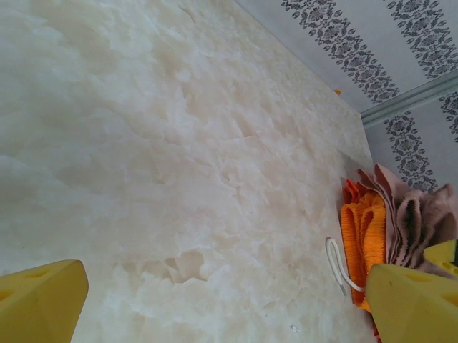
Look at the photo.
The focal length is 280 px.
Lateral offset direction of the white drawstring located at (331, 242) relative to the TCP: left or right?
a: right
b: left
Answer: a
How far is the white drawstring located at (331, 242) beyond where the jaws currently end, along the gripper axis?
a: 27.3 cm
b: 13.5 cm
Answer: a
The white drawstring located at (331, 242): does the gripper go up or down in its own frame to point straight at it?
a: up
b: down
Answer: b
